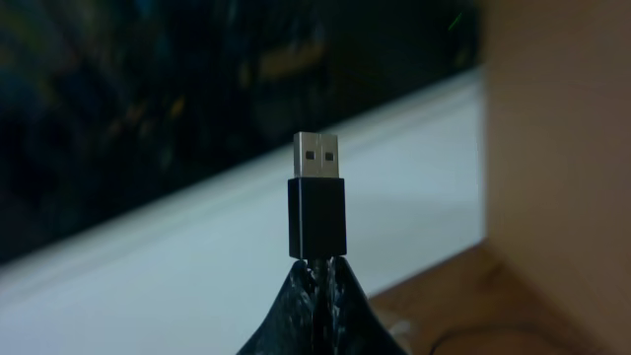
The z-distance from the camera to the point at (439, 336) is 24 inches.
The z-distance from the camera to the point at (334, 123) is 21 inches.
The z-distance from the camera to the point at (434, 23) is 20 inches.
